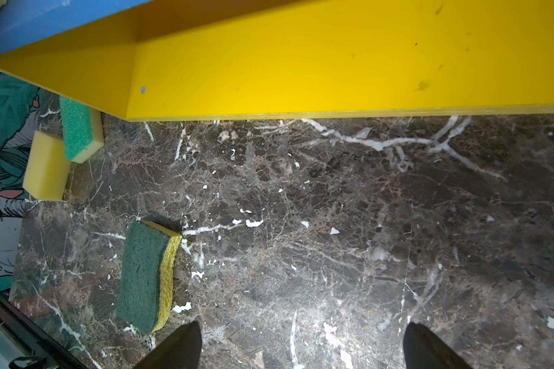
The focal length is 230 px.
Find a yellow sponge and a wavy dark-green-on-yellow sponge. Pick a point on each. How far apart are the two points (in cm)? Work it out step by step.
Yellow sponge: pixel (47, 168), depth ≈ 36.9 cm
Wavy dark-green-on-yellow sponge: pixel (152, 243), depth ≈ 26.2 cm
Offset in the image plane ≈ 26.3 cm
Depth offset = 36.9 - 26.2 = 10.7 cm
Total distance = sqrt(offset in the image plane^2 + depth offset^2) = sqrt(26.3^2 + 10.7^2) = 28.4 cm
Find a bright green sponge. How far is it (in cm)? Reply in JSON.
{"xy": [83, 136], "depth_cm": 34.5}
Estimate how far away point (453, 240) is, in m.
0.17
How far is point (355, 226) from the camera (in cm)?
19.3
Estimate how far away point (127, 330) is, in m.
0.30
